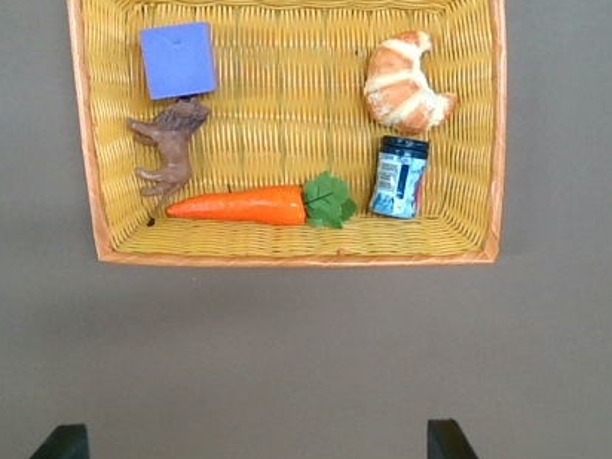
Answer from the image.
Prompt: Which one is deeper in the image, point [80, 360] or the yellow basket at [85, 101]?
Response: Point [80, 360].

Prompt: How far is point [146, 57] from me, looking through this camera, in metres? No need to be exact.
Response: 0.52 m.

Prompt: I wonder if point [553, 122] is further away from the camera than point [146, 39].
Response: Yes.

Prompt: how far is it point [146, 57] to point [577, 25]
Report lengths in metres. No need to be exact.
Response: 0.43 m.

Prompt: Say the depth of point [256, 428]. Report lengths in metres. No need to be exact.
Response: 0.66 m.

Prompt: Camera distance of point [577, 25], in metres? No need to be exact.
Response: 0.58 m.

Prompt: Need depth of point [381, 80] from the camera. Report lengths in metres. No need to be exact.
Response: 0.56 m.

